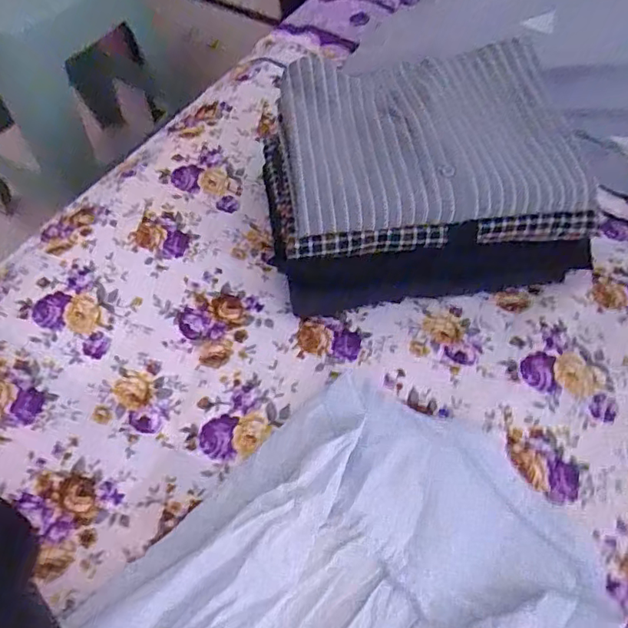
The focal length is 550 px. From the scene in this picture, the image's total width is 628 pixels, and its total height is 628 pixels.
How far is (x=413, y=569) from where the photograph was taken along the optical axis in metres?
0.386

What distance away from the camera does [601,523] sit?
408 mm

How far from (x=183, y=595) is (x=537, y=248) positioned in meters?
0.406

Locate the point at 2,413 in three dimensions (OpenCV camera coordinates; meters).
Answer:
(-0.260, 0.083, 0.456)

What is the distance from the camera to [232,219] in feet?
1.878

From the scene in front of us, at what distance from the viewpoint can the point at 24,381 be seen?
0.474 meters

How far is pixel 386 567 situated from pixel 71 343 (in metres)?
0.329

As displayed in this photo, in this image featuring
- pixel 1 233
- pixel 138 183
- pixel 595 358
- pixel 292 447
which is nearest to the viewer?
pixel 292 447

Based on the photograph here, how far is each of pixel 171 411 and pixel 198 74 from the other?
94.2 cm

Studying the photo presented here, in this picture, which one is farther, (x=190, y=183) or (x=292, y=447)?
(x=190, y=183)

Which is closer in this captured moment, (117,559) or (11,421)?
(117,559)

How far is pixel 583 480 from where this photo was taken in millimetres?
427

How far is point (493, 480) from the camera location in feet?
1.341

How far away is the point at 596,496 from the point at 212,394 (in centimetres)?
31.7

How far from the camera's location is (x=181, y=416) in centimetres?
46.7

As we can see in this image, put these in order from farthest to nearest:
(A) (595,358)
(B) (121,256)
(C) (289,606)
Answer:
(B) (121,256)
(A) (595,358)
(C) (289,606)

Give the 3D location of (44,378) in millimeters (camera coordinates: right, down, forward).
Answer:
(-235, 56, 478)

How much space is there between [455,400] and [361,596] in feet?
0.555

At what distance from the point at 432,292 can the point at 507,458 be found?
160 mm

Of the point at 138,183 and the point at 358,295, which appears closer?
the point at 358,295

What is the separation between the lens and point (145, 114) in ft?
4.518

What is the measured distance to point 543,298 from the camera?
51.1cm

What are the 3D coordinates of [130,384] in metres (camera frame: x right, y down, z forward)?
(-0.161, 0.062, 0.479)
